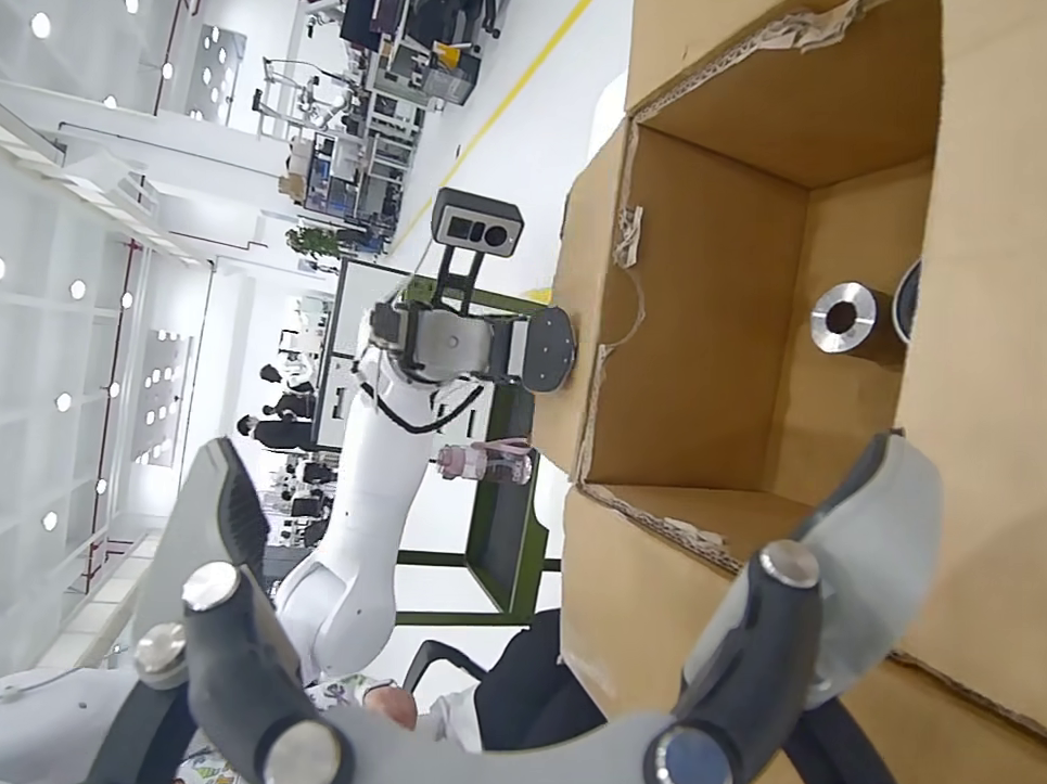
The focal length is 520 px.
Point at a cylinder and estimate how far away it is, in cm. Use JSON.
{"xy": [852, 320], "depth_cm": 28.9}
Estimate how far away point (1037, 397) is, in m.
0.119
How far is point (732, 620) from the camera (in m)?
0.074
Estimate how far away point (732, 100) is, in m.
0.274
